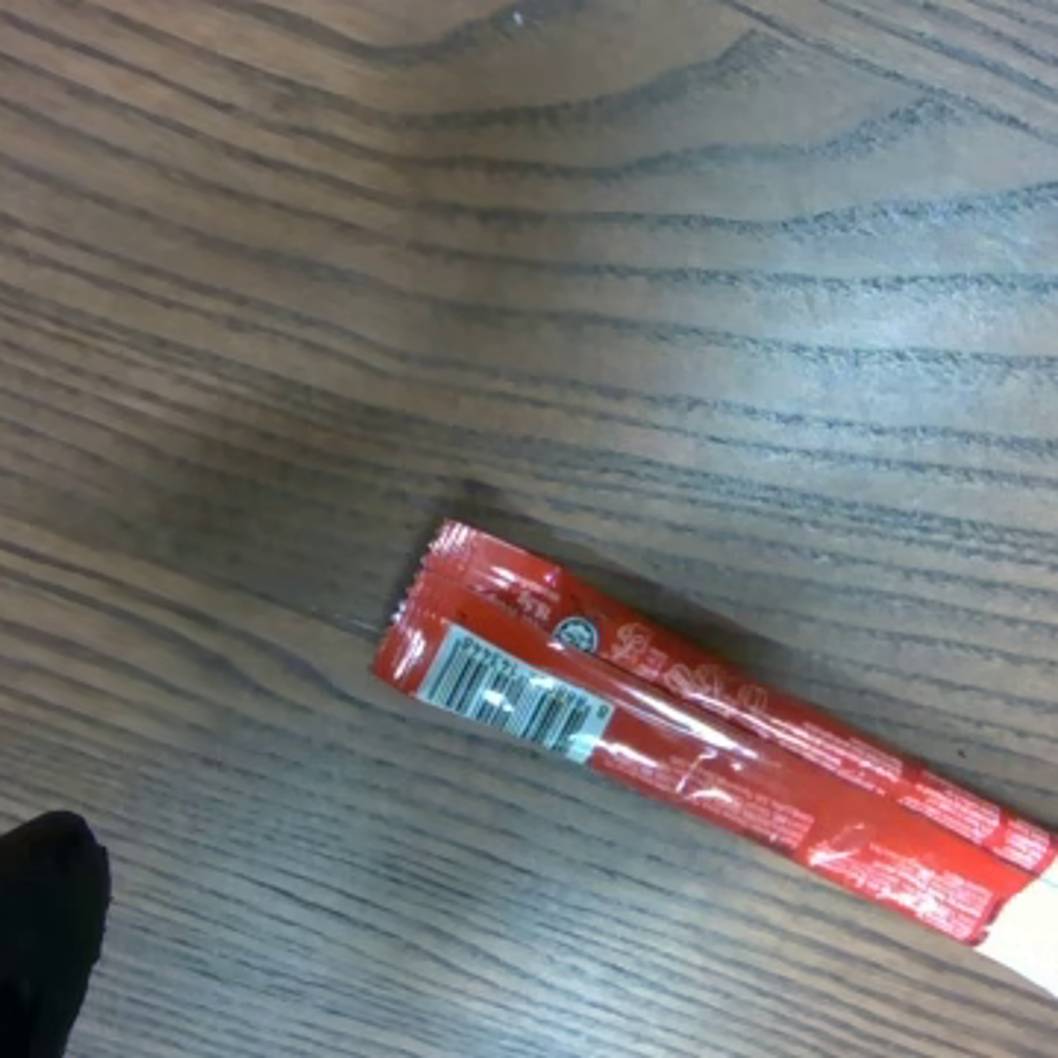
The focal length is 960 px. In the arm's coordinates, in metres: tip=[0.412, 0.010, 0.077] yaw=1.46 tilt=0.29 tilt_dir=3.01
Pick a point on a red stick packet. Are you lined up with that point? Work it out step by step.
Red stick packet: pixel (465, 656)
Where the gripper would land: (588, 655)
Gap right in the image ~ -0.022 m
Gap up in the image ~ 0.000 m
Image right, in the arm's axes = (cos(yaw), sin(yaw)) = (cos(1.46), sin(1.46)) = (0.111, 0.994)
Image up, in the arm's axes = (-sin(yaw), cos(yaw)) = (-0.994, 0.111)
Move = gap right * image right + gap up * image up = -0.022 * (0.111, 0.994) + 0.000 * (-0.994, 0.111) = (-0.002, -0.022) m
Goal = tip + move = (0.412, 0.010) + (-0.002, -0.022) = (0.410, -0.012) m
Length of the move = sqrt((-0.002)**2 + (-0.022)**2) = 0.022 m
Lined up (within 0.02 m)? 0.022 >= 0.02, so no
